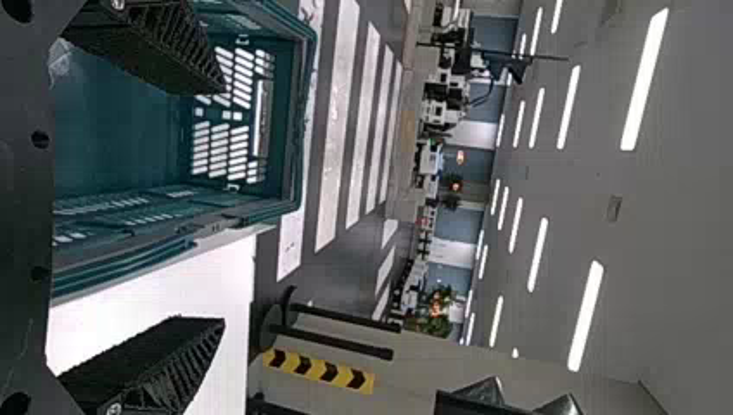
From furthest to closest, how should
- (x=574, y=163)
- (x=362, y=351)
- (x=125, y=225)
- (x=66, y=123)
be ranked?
(x=574, y=163) → (x=362, y=351) → (x=66, y=123) → (x=125, y=225)

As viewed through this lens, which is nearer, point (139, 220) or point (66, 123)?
point (139, 220)

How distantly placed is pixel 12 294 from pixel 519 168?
31.802 feet

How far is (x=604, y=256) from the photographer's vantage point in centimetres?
376.4

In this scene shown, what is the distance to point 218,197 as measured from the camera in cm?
41.5

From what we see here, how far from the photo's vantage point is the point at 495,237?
35.503 ft

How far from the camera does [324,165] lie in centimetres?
320.6

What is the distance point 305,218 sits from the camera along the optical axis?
299.8 cm

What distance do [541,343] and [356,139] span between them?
3.84m

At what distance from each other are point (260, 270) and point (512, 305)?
6240mm

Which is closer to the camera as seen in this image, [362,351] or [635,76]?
[362,351]

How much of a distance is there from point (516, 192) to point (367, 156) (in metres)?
5.61

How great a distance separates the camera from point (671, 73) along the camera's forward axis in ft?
10.17

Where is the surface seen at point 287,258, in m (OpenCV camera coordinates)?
(-0.587, 0.394, 2.796)

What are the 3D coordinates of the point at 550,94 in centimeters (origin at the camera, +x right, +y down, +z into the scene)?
(356.1, -216.4, 722.2)

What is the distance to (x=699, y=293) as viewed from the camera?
235.2 cm

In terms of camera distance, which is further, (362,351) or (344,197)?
(344,197)

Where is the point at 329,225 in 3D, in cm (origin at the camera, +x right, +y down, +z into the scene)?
(-36.2, 19.3, 364.2)

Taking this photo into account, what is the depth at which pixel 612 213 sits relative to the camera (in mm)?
3678

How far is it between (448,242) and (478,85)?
18.864 ft

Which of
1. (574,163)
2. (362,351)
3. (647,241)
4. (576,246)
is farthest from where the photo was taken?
(574,163)

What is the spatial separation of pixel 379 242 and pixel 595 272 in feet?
11.71

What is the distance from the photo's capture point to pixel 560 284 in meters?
4.86
